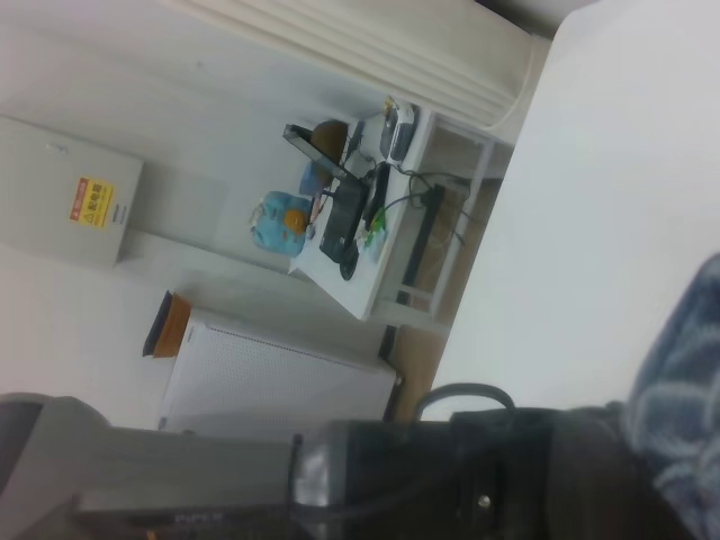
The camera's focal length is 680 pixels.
### Please compute the straight-line distance between the white cabinet near <270, 384> and the small cluttered stand near <360, 225>. Measure in m.
1.42 m

### How far apart, point to point, are the spot at <426, 322> and the spot at <99, 401>? Measure in m.
2.51 m

### Find the depth of the white cabinet near <270, 384>. Measure in m.
3.30 m

### Check which of the small cluttered stand near <360, 225> and the spot at <99, 401> is farther from the camera.
the spot at <99, 401>

### please estimate depth for the spot at <179, 311>
Measure in m.
3.58 m

### please estimate depth for the spot at <594, 316>
Measure in m.
0.64 m

